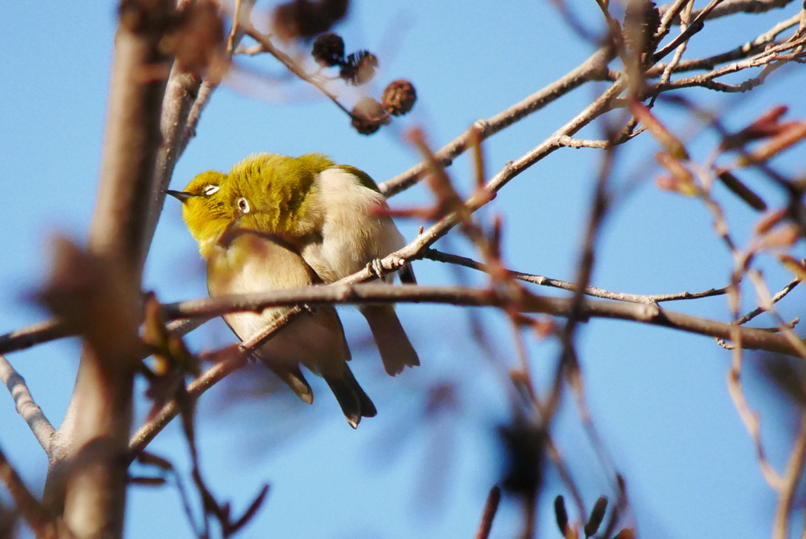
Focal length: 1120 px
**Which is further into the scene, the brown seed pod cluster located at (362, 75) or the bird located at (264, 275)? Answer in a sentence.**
In this photo, of the brown seed pod cluster located at (362, 75) and the bird located at (264, 275), the more distant one is the bird.

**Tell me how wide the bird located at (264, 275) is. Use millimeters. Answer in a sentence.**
To grasp the bird located at (264, 275), the gripper must open about 42 mm.

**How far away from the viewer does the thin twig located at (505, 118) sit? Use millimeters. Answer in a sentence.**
From the lens, the thin twig located at (505, 118) is about 489 mm away.

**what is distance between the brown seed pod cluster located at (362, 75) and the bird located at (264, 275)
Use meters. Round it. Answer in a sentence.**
The vector from the brown seed pod cluster located at (362, 75) to the bird located at (264, 275) has a length of 0.13 m.

